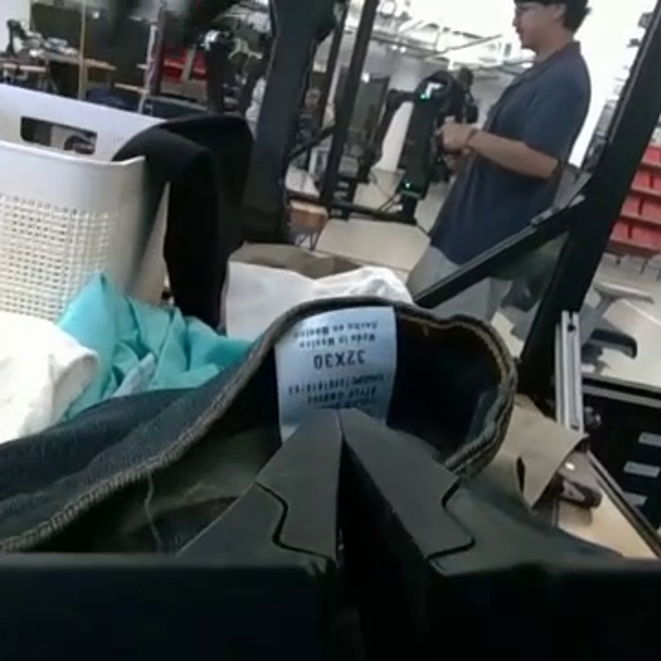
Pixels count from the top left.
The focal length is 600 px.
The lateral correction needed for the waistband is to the right.
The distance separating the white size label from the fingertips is 4.3 cm.
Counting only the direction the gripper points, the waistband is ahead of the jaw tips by 5.1 cm.
